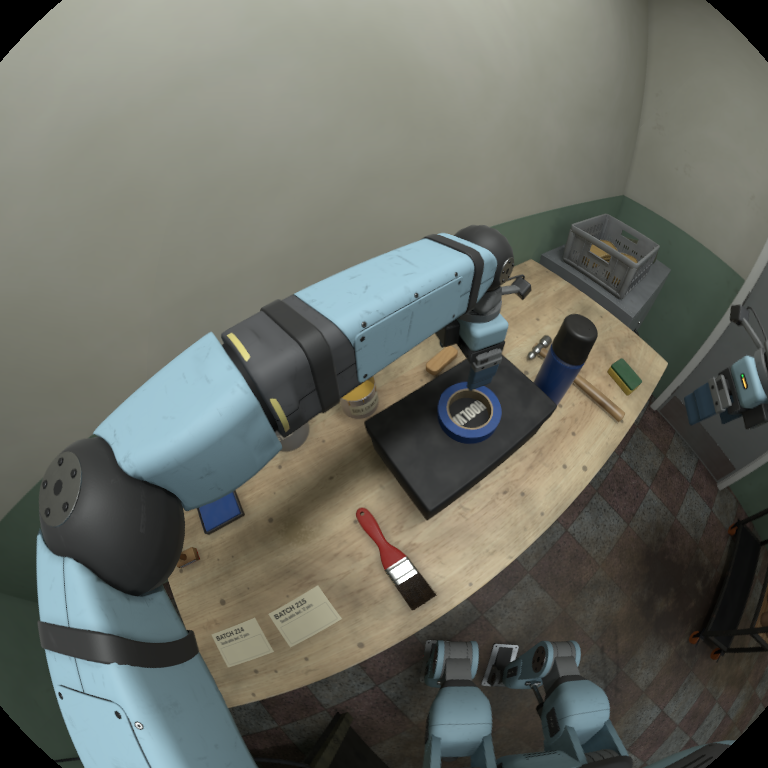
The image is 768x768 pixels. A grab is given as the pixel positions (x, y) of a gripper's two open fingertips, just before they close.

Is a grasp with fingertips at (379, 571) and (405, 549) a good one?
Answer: Yes

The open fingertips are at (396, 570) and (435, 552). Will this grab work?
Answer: No

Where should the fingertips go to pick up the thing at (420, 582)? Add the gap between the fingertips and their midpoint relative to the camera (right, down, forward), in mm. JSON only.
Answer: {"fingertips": [[376, 576], [415, 550]], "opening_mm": 89, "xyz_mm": [22, 329, 487]}

